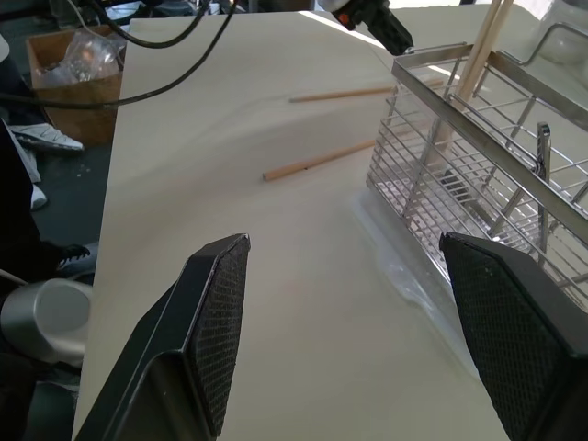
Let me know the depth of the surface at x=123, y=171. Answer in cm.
37.5
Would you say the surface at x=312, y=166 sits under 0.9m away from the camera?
Yes.
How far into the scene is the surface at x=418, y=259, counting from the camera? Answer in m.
0.317
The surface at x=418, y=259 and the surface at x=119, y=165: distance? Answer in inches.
12.3
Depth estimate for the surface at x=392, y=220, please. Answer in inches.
13.6
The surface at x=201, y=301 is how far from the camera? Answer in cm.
6.5
